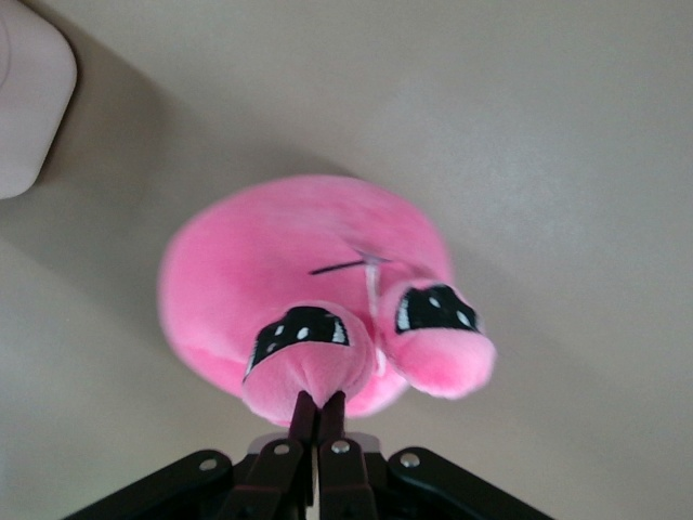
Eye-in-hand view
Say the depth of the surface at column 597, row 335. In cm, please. 42.1 centimetres
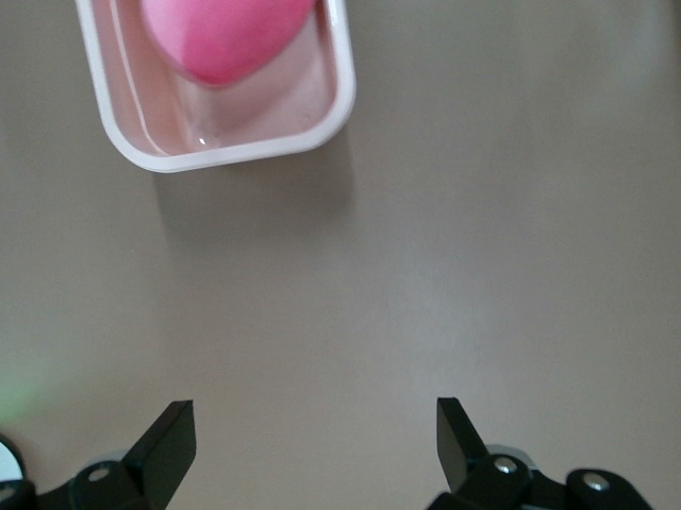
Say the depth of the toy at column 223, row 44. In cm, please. 38.8 centimetres
